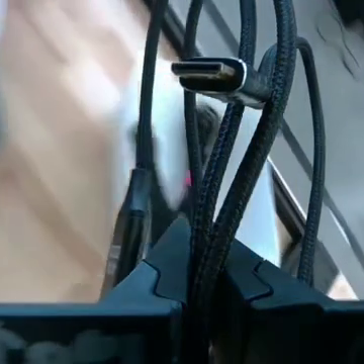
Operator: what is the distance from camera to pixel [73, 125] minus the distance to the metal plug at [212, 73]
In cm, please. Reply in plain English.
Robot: Behind the metal plug at [212, 73], at a greater camera distance, sits pixel [73, 125], by 24.1 centimetres.
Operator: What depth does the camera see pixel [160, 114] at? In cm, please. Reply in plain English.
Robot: Measured from the camera, pixel [160, 114] is 35.0 centimetres away.
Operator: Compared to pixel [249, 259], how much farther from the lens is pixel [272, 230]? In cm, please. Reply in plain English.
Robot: The additional distance from the camera to pixel [272, 230], beyond pixel [249, 259], is 25.1 centimetres.
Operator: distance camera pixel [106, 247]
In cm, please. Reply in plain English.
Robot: Pixel [106, 247] has a depth from the camera of 31.2 centimetres.
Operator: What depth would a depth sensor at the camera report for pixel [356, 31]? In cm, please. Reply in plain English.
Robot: In camera coordinates, pixel [356, 31] has a depth of 256.5 centimetres.
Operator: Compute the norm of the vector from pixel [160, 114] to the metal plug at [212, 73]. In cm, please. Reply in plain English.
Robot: Taking depth into account, pixel [160, 114] and the metal plug at [212, 73] are 28.4 centimetres apart.
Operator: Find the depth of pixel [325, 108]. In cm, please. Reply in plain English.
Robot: The camera's distance to pixel [325, 108] comes out to 224.1 centimetres.
